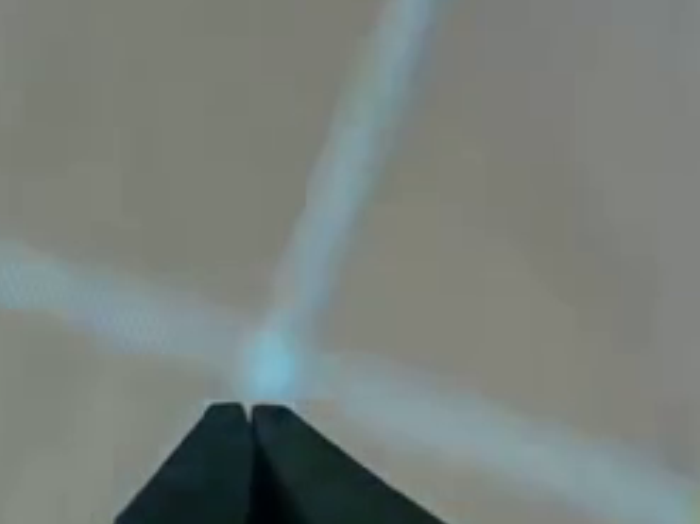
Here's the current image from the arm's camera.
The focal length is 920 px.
distance camera the surface at (x=174, y=290)
1) 19.0 centimeters
2) 11.8 centimeters
Answer: 1
Is the surface at (x=66, y=140) less than 8.5 centimeters from the camera?
1) Yes
2) No
Answer: 2
Looking at this photo, what's the depth of the surface at (x=684, y=463)?
1) 4.9 centimeters
2) 21.3 centimeters
3) 10.2 centimeters
4) 2.3 centimeters
Answer: 2
Give the depth of the surface at (x=29, y=55) relative to the camera.
1) 18.5 centimeters
2) 26.6 centimeters
3) 55.0 centimeters
4) 38.3 centimeters
Answer: 1
